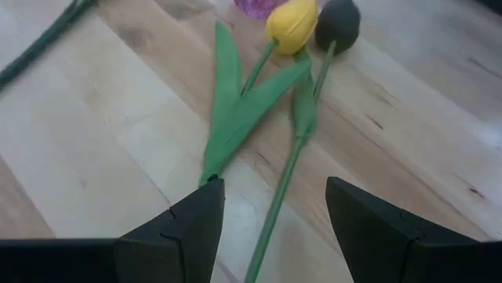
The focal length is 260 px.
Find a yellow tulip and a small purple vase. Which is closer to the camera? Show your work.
Yellow tulip: pixel (292, 20), depth ~ 17.7 cm
Small purple vase: pixel (255, 12), depth ~ 21.8 cm
Comparison: 17.7 < 21.8
Answer: yellow tulip
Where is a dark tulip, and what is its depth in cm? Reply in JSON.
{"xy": [337, 27], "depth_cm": 19.4}
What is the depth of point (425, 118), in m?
0.195
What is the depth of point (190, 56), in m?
0.177
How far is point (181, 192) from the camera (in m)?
0.128
